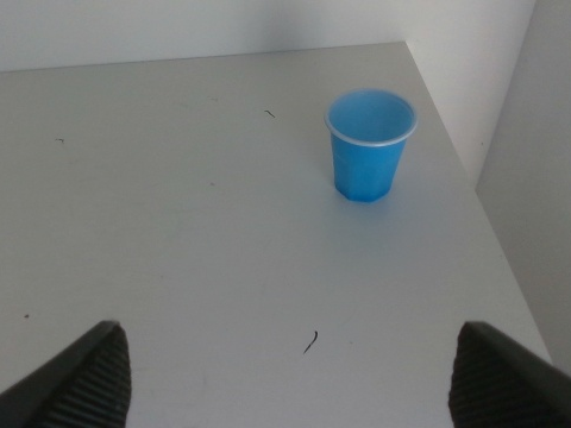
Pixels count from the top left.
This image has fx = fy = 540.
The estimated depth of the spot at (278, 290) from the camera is 416mm.
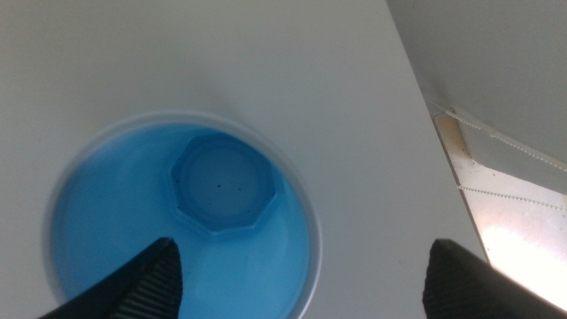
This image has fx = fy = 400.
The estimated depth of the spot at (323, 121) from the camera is 185mm.
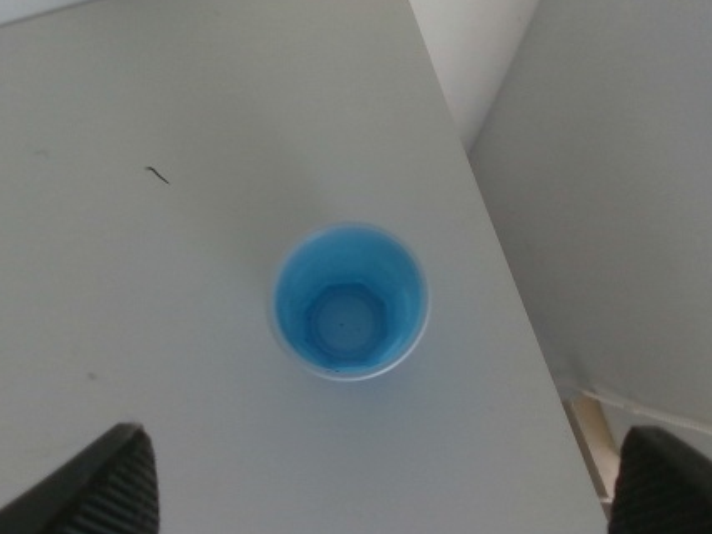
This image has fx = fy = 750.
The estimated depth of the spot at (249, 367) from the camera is 406mm.
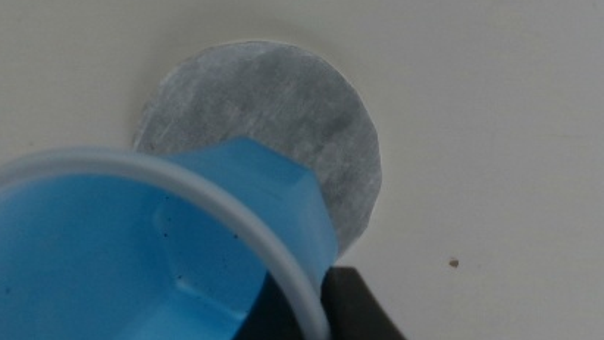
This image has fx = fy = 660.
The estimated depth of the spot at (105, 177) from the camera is 223mm.
